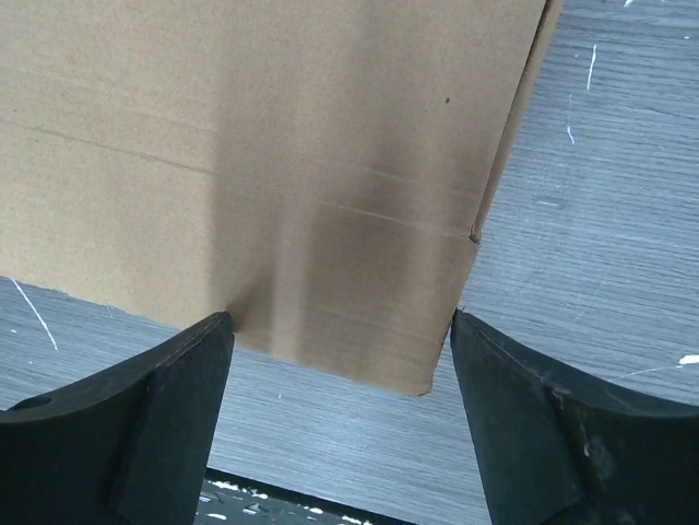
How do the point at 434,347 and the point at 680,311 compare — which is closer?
the point at 434,347

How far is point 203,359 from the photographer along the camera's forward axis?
0.121 meters

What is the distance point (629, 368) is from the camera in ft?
0.693

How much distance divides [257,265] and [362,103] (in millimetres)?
60

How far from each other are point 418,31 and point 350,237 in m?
0.059

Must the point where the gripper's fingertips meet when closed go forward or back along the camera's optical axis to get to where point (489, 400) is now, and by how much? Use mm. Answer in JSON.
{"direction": "back", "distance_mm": 39}

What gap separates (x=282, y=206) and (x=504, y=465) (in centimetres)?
9.3

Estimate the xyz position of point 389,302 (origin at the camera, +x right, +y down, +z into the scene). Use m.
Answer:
(0.015, 0.011, 0.139)

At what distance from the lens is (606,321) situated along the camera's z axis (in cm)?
20.6

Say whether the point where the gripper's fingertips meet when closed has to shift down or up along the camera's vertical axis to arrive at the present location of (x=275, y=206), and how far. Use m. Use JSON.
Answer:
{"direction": "up", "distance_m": 0.037}

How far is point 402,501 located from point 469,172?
8.76 inches

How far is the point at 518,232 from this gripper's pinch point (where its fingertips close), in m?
0.103

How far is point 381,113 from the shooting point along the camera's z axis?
4.68 inches

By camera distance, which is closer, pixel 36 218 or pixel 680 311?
pixel 36 218

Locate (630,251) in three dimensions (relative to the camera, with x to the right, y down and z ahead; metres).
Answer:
(0.131, -0.008, 0.193)

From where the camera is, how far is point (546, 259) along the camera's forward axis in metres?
0.201

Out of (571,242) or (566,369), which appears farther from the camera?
(571,242)

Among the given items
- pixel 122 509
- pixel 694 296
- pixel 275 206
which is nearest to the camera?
pixel 122 509

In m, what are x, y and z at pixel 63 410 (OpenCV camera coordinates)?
(-0.045, 0.023, 0.068)

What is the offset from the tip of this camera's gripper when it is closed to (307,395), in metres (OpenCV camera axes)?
(-0.019, 0.056, 0.100)

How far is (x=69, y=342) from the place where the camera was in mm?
268

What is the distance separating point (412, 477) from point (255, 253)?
0.617 ft

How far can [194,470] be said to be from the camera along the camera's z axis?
0.114 metres

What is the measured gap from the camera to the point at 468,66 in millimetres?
111

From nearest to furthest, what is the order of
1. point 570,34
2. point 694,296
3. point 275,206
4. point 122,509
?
point 122,509
point 275,206
point 570,34
point 694,296

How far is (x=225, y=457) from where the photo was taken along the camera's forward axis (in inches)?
10.88

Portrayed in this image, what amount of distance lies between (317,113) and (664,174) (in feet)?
0.513
